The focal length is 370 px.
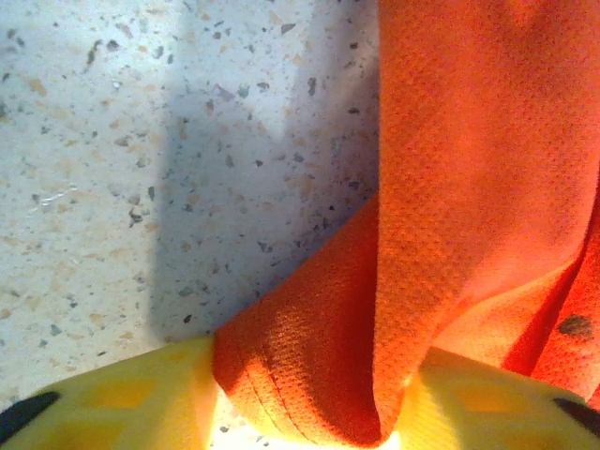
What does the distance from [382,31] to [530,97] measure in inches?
1.47

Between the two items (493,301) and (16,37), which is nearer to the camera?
(16,37)

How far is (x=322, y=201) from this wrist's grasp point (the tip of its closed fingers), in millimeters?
41

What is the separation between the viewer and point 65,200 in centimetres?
7.7

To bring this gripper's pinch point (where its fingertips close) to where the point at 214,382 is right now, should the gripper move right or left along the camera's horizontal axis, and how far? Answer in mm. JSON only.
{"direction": "left", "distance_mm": 22}

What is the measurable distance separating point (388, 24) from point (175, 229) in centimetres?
6.6

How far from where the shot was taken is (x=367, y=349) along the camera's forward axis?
83 mm

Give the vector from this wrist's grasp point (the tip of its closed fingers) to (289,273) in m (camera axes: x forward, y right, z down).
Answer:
(0.002, -0.004, -0.022)

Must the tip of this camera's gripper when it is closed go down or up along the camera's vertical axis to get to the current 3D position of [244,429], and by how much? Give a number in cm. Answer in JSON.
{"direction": "down", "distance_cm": 2.2}

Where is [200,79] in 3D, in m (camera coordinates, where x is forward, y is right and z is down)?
(0.081, -0.022, -0.032)

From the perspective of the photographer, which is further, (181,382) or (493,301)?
(493,301)

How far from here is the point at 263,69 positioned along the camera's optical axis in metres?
0.085

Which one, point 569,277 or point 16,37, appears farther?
point 569,277

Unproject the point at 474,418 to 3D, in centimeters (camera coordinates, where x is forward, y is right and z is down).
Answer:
(5.7, 2.7, 3.1)

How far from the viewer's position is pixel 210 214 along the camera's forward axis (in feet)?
0.284

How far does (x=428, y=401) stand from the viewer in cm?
6.7

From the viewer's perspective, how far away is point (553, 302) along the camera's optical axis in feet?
0.333

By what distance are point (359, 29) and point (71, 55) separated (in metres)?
0.065

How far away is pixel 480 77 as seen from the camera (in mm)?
80

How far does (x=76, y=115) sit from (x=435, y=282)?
0.264ft

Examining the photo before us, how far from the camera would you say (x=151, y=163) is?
81 millimetres

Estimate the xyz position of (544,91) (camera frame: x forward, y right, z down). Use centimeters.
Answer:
(8.3, 5.6, -3.0)

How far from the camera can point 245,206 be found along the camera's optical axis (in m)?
0.089

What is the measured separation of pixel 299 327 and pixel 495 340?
0.060 m

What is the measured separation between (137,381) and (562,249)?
0.100 meters
